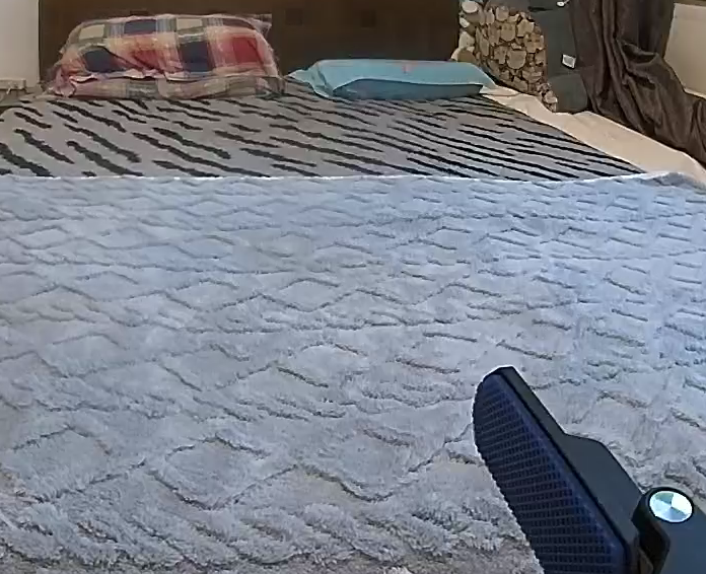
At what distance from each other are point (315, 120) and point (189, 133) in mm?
305

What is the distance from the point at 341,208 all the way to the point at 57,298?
0.415 metres

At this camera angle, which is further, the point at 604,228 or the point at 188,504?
the point at 604,228

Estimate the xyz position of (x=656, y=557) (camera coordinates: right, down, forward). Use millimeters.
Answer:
(42, 36, 71)

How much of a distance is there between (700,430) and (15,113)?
1558 millimetres

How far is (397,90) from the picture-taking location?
174.8cm

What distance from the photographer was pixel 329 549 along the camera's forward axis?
0.339 metres

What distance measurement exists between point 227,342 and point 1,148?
86.1 cm

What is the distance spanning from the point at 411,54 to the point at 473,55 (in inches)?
8.79

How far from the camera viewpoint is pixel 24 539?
0.984ft

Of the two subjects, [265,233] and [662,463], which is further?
[265,233]

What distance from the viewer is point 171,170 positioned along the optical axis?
103.8cm

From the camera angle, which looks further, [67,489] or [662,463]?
[662,463]

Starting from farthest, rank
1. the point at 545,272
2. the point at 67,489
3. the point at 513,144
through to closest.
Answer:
the point at 513,144, the point at 545,272, the point at 67,489

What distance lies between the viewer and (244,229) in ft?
2.484

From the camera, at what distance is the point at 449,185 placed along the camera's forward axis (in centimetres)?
96.8

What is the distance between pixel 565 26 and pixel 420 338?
158.2 centimetres

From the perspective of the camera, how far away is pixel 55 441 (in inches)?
14.53

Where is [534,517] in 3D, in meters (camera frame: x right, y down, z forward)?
(0.032, 0.039, 0.098)

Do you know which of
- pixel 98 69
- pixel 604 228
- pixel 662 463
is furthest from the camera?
pixel 98 69

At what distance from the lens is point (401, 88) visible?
174.8 centimetres

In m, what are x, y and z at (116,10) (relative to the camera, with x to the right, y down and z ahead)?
(-0.758, -0.904, 1.799)

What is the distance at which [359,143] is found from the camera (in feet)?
4.104
